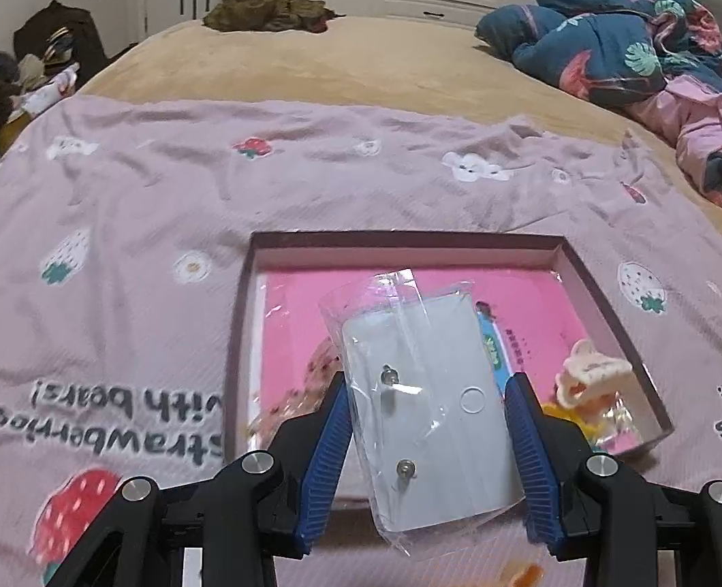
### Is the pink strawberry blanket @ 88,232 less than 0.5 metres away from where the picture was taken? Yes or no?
yes

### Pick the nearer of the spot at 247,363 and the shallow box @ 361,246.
spot at 247,363

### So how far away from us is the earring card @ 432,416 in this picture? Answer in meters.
0.107

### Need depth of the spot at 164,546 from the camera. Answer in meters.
0.064

